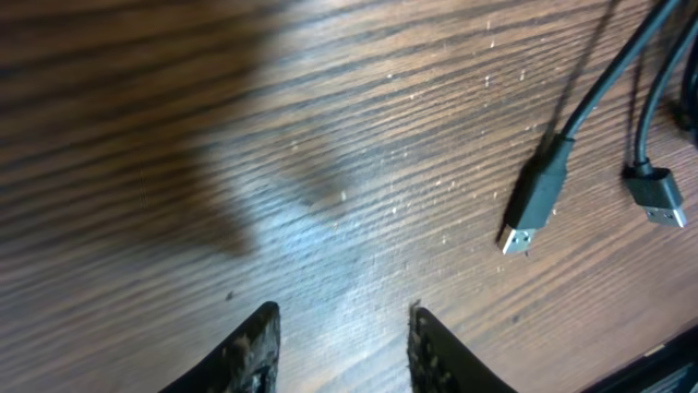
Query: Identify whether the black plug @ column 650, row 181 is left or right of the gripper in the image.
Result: Right
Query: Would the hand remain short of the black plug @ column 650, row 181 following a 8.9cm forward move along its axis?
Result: No
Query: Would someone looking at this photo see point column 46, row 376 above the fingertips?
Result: No
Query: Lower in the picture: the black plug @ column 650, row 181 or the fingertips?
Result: The fingertips
